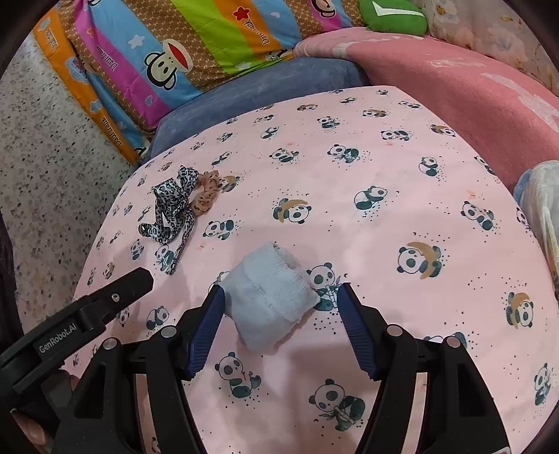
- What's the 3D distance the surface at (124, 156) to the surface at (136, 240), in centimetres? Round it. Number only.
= 68
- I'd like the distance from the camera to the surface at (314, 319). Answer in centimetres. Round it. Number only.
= 13
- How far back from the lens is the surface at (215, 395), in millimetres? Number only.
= 119
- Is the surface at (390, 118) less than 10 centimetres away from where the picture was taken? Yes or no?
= No
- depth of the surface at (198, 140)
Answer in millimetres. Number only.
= 384
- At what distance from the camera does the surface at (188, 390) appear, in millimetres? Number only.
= 125
